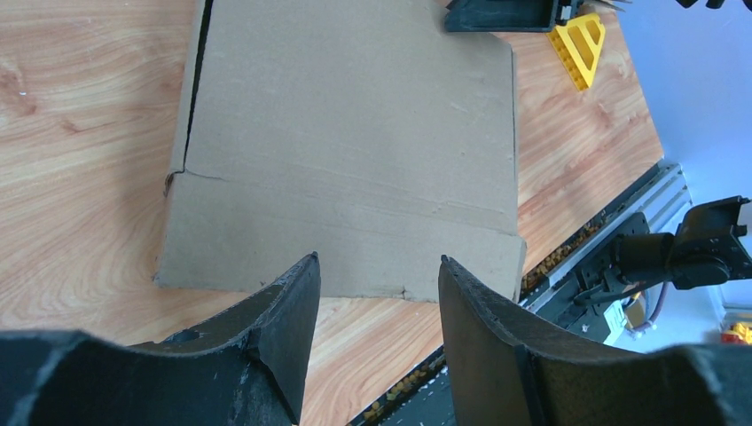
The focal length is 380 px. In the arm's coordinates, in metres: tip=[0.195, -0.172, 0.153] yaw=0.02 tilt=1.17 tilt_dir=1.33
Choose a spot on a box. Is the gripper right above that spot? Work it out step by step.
Box: pixel (346, 153)
Where the gripper would land: (302, 272)
Error right in the picture ~ 0.024 m
Error up in the picture ~ 0.078 m
Picture right, in the arm's axes = (cos(yaw), sin(yaw)) = (cos(0.02), sin(0.02)) = (1.000, 0.020)
Picture up, in the arm's axes = (-sin(yaw), cos(yaw)) = (-0.020, 1.000)
Move = error right * picture right + error up * picture up = 0.024 * (1.000, 0.020) + 0.078 * (-0.020, 1.000) = (0.022, 0.078) m
Goal = tip + move = (0.195, -0.172) + (0.022, 0.078) = (0.217, -0.094) m
Length of the move = sqrt(0.022**2 + 0.078**2) = 0.081 m
Lined up (within 0.02 m)? 0.081 >= 0.02, so no
